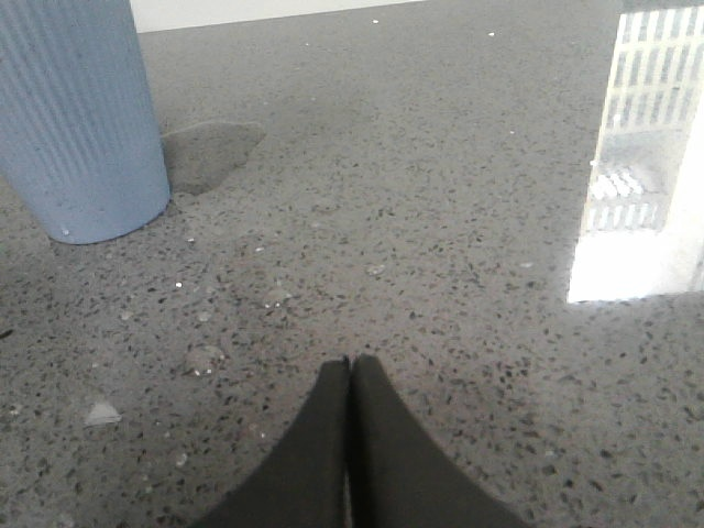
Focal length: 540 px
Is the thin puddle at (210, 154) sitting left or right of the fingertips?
Left.
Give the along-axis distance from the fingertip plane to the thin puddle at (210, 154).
7.6 inches.
